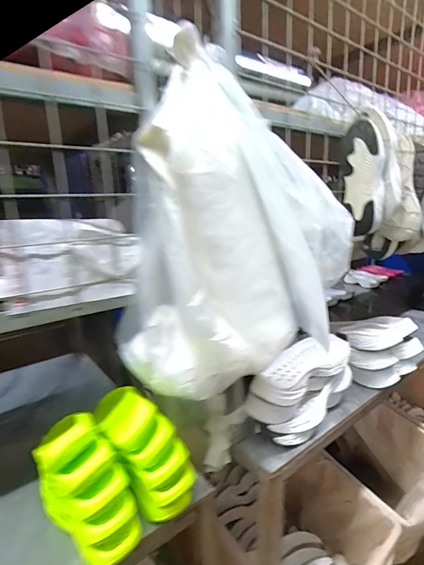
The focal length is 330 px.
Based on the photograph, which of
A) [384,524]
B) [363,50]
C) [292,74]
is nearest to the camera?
[292,74]

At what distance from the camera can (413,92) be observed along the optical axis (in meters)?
1.02

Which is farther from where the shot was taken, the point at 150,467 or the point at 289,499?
the point at 289,499

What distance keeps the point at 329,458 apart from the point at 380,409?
504mm

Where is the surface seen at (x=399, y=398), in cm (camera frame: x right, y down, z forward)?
(102.4, 63.5, 182.7)

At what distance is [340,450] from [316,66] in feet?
5.42

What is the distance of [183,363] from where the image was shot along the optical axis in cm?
55.1

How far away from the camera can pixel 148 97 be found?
0.54 meters

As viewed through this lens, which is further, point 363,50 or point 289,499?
point 289,499

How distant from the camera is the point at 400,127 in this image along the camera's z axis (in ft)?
3.20

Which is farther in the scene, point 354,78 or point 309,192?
point 354,78

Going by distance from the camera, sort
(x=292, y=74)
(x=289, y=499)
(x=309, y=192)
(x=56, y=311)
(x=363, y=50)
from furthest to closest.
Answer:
(x=289, y=499), (x=363, y=50), (x=292, y=74), (x=309, y=192), (x=56, y=311)

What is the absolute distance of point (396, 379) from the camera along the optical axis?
92.1 cm

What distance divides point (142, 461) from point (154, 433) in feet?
0.14

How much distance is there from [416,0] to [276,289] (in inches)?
36.85

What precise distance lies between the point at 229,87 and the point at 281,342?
43.0cm

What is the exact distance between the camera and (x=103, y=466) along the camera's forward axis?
0.48 meters

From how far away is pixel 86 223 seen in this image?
0.51 m

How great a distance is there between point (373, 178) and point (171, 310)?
531 mm

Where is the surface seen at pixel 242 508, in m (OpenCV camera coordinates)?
(0.114, 0.857, 1.262)

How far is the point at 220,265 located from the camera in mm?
535

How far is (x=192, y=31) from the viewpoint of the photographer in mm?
508

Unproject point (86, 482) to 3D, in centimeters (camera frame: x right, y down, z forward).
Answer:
(-17.5, 27.8, 46.3)
